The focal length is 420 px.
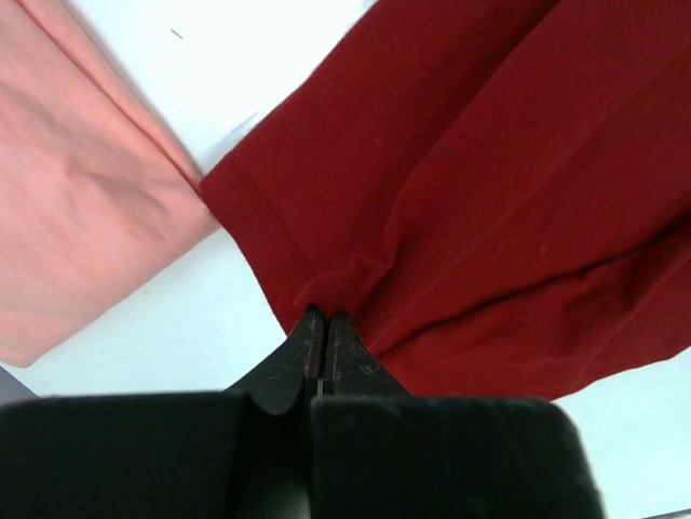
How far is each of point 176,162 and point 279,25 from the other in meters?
0.087

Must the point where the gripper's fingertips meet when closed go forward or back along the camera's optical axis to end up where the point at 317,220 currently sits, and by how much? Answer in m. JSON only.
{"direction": "forward", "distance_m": 0.083}

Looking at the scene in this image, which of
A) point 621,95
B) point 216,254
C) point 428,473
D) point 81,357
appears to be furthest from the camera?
point 81,357

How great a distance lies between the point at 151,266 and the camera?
224 millimetres

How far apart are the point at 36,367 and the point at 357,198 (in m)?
0.282

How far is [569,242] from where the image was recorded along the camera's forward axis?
0.719 feet

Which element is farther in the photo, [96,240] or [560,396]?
[560,396]

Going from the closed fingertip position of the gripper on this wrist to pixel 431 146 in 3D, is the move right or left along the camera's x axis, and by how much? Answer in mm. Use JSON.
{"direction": "right", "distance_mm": 47}

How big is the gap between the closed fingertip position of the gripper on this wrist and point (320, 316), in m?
0.021

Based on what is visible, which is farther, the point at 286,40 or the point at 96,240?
the point at 96,240

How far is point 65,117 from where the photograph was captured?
0.197 metres

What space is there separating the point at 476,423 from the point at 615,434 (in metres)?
0.329

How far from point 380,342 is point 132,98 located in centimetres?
18.7

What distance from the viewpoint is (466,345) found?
0.803 ft

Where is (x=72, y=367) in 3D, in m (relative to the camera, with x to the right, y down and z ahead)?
(-0.207, 0.076, 0.313)

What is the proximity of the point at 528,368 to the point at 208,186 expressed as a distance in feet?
0.680

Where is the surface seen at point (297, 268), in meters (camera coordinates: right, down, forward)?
(-0.029, 0.002, 0.243)

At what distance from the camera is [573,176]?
205 millimetres

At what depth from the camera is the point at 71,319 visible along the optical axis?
25.4cm

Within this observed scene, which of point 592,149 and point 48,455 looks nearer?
point 48,455

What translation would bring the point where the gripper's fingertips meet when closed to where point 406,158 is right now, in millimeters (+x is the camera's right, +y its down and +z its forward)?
(35, -71, 66)

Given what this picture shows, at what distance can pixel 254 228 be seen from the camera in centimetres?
23.1

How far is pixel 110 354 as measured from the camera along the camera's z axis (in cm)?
30.3

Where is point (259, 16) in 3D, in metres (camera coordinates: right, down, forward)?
(-0.041, -0.113, 0.191)

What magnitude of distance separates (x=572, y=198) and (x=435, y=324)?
0.328ft

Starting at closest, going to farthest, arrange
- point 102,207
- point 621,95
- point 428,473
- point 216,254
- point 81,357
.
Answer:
point 428,473
point 621,95
point 102,207
point 216,254
point 81,357

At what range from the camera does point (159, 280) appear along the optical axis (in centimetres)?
26.8
